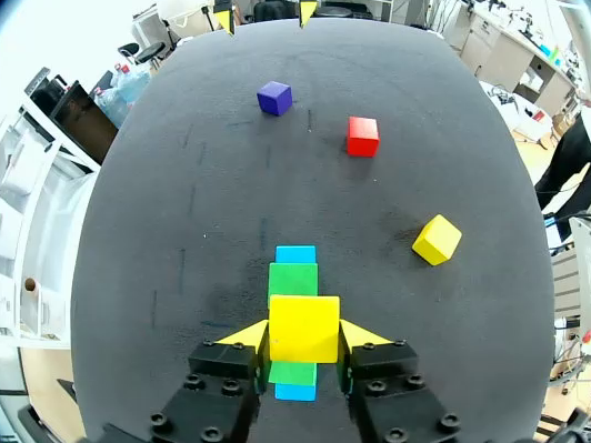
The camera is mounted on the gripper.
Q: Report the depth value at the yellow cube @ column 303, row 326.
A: 9.9 cm
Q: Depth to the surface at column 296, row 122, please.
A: 26.8 cm
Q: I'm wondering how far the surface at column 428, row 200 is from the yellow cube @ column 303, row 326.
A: 19.3 cm
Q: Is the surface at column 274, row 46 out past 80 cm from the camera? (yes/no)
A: no
